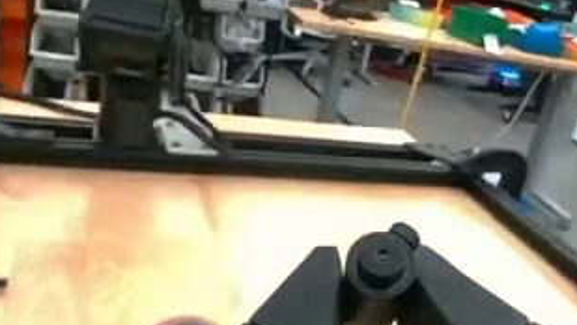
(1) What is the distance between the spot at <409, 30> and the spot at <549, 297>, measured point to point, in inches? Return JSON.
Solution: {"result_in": 77.5}
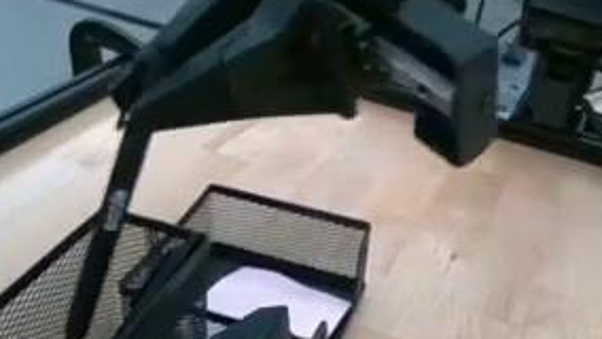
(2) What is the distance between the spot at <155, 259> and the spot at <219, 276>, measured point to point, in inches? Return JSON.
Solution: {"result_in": 4.2}
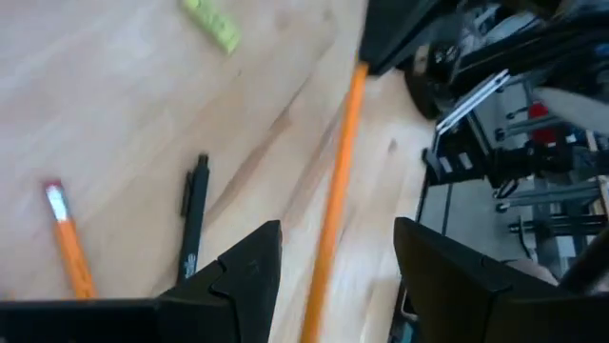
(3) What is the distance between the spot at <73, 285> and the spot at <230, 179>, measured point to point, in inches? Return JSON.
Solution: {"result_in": 4.2}
